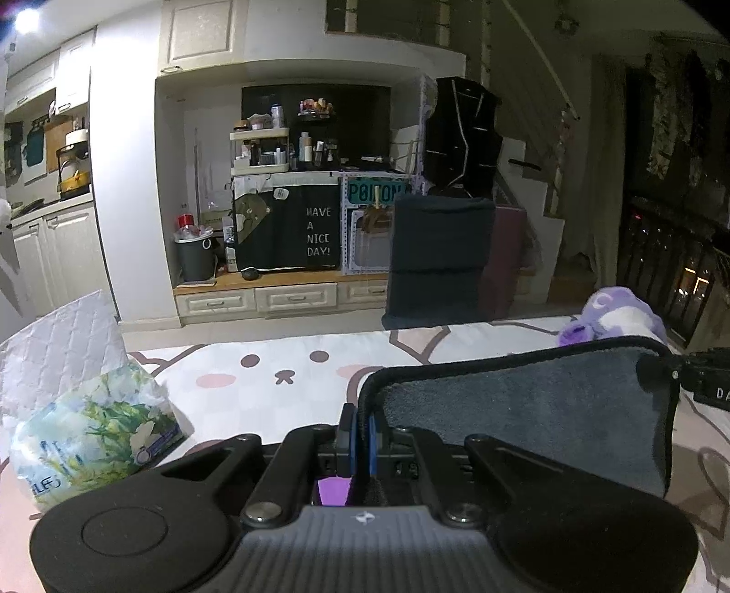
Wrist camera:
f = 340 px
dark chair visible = Yes.
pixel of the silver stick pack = Not in the image.
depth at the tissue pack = 20 centimetres.
